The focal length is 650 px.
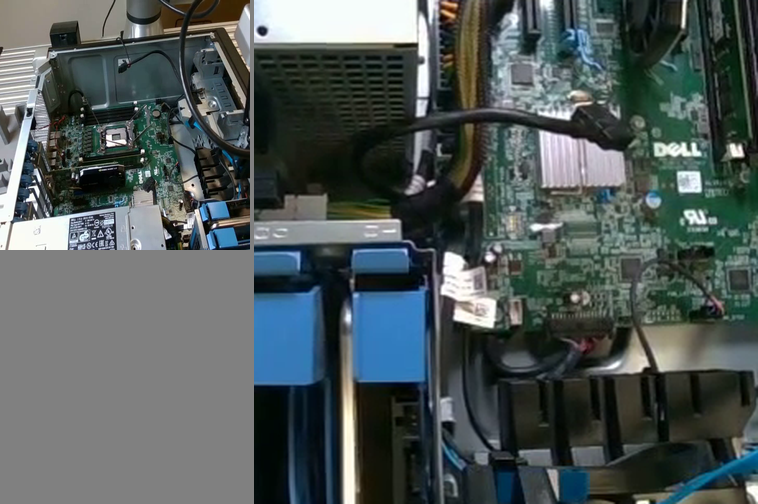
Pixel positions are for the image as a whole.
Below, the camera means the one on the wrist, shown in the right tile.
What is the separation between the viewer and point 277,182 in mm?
208

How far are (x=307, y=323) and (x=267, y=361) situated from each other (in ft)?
0.050

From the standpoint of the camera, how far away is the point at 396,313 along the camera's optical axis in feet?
0.618

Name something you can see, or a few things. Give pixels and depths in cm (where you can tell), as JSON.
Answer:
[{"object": "disk", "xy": [557, 481]}, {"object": "drive caddies", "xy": [281, 340], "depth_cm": 18.2}, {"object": "black drive cage", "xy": [623, 408], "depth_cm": 25.8}]

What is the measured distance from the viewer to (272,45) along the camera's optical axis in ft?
0.606

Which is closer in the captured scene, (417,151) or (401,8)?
(401,8)

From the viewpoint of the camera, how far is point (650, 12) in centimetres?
30.9

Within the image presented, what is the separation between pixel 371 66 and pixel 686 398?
0.174 m

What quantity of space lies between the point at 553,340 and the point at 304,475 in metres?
0.159

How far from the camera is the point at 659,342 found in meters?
0.357

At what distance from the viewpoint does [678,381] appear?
26.4 cm

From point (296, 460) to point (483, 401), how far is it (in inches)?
5.54

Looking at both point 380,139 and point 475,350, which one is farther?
point 475,350

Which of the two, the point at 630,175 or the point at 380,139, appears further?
the point at 630,175

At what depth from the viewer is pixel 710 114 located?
0.363 metres

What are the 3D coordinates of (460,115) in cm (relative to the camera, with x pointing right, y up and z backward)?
(-1.8, 5.3, -25.0)

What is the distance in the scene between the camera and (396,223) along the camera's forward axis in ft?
0.631

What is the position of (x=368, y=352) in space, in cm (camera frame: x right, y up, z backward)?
(-4.0, -2.9, -18.5)
